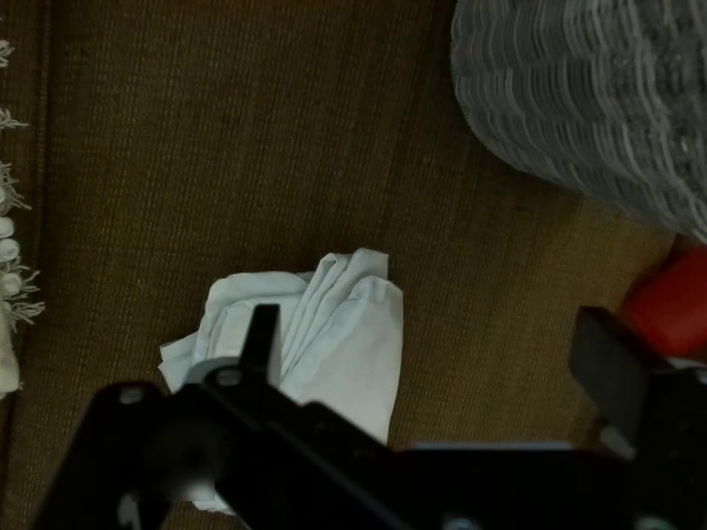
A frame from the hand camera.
(1) Which would the camera see as farther away: the spot at pixel (497, 220) or the spot at pixel (195, 63)?
A: the spot at pixel (497, 220)
B: the spot at pixel (195, 63)
Solution: A
(2) Which would the camera see as farther away: the spot at pixel (214, 191) or the spot at pixel (11, 280)?
A: the spot at pixel (214, 191)
B: the spot at pixel (11, 280)
Solution: A
(3) At what distance from the camera does the towel seen at (355, 346) appear?
A: 5 centimeters
B: 37 centimeters
C: 19 centimeters
D: 10 centimeters
Solution: B
(4) Find the depth of the spot at pixel (135, 290).
A: 9 centimeters
B: 19 centimeters
C: 38 centimeters
Solution: C
(5) What's the camera's distance to the spot at pixel (327, 102)?
A: 63 centimeters
B: 39 centimeters
Solution: B
(6) From this vantage point, how far off is the spot at pixel (58, 89)?
A: 36 centimeters
B: 11 centimeters
C: 19 centimeters
Solution: A
